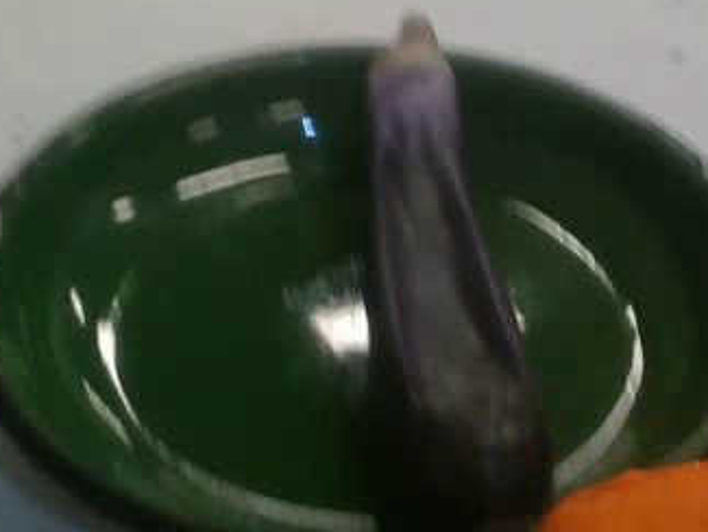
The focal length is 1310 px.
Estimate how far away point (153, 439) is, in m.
0.357
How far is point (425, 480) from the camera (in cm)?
32.3
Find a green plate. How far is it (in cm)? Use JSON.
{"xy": [166, 330], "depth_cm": 38.7}
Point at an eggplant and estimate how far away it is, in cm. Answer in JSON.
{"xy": [462, 424], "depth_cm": 32.0}
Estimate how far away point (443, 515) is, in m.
0.322
